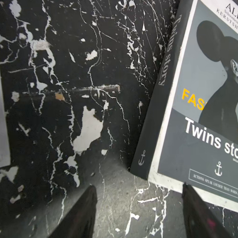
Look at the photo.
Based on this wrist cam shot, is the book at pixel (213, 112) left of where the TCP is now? nope
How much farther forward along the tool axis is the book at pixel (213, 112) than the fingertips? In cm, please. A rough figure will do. 9 cm
